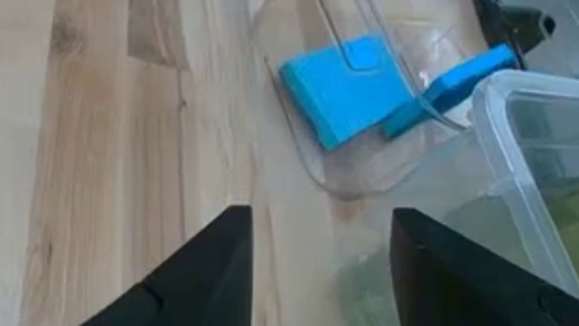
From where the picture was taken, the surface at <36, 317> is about 25.7 centimetres away.
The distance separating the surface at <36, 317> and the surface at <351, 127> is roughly 22.4 centimetres.
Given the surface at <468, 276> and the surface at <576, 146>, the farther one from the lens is the surface at <576, 146>.
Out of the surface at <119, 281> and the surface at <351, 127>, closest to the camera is the surface at <119, 281>.
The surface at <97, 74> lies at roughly 32.7 centimetres from the camera.
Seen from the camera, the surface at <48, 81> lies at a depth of 30.9 centimetres.
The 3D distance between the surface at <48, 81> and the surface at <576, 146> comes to 26.7 centimetres.
